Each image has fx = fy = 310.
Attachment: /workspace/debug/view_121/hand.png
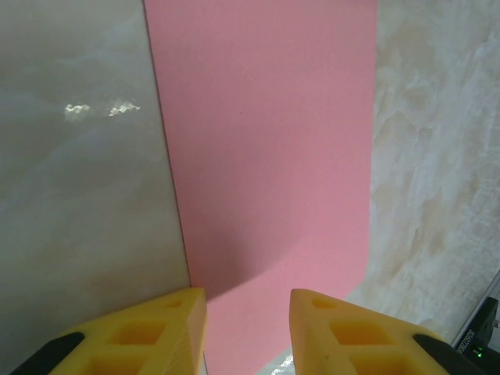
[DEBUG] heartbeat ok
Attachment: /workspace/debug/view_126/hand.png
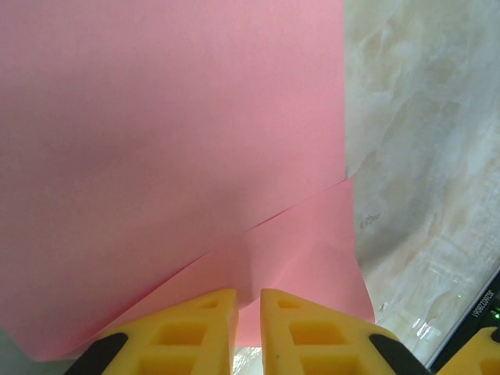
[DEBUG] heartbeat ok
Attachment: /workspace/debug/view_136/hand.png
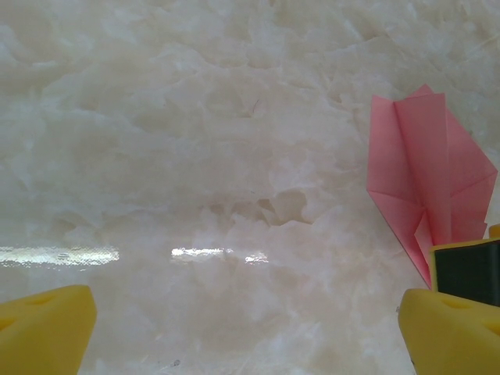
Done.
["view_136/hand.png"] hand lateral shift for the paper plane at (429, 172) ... right by 15.7 cm
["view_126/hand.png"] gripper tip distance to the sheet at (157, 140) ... 5.7 cm
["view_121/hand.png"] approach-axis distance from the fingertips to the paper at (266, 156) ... 2.5 cm
